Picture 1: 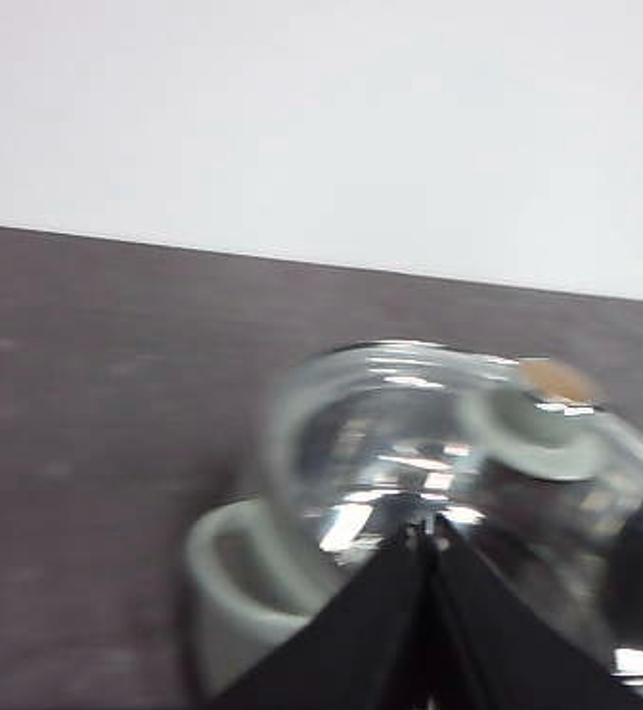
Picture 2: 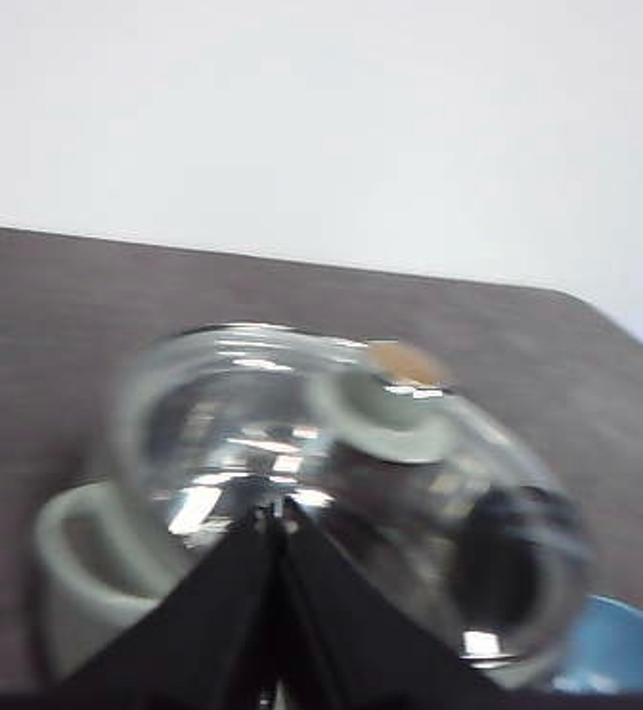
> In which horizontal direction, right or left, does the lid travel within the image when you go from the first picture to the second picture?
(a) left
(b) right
(a) left
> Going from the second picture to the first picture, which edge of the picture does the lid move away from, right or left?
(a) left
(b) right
(a) left
